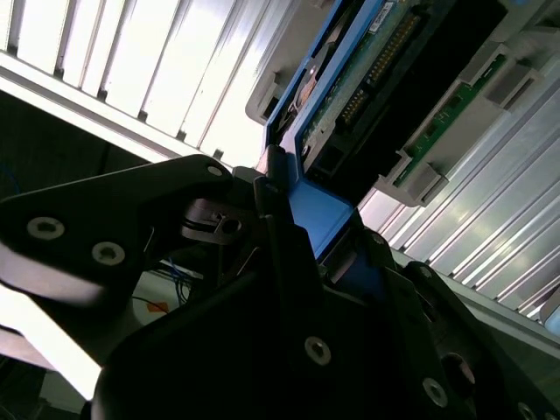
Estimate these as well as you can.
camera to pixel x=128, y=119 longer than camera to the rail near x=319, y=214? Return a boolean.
True
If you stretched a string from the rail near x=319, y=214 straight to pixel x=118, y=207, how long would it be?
7.5 cm.
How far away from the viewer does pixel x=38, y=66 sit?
30.6 cm.
